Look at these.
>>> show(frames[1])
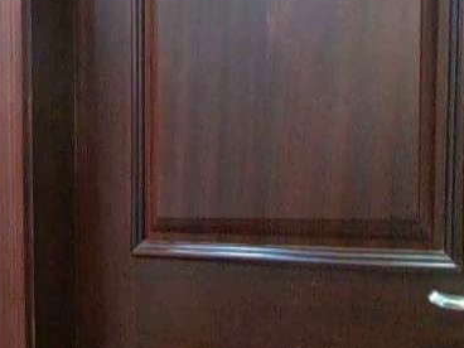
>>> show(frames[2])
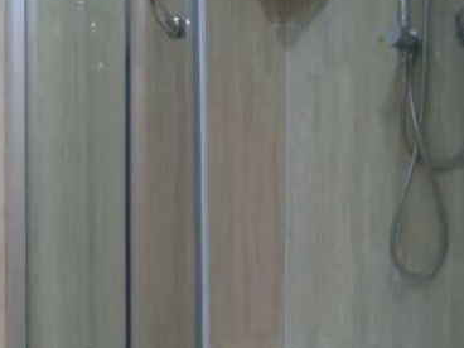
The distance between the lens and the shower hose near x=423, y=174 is one hundred eight centimetres.
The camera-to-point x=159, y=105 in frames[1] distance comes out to sixty-four centimetres.
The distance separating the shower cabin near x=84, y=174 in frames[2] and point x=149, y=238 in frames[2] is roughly twenty-one centimetres.
